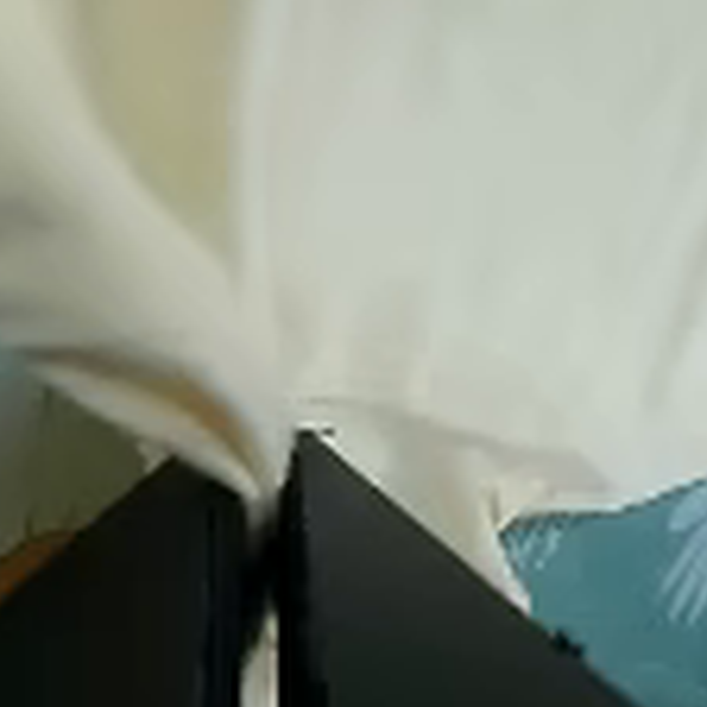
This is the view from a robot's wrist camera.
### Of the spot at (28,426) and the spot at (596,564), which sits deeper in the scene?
The spot at (596,564)

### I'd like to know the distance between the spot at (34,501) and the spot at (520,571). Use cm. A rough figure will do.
About 18 cm

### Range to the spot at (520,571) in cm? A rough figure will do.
About 40 cm

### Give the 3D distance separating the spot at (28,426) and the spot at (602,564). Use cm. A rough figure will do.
About 24 cm

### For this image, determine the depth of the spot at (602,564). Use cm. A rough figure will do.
About 44 cm

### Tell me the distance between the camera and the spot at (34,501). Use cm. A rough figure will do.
About 24 cm

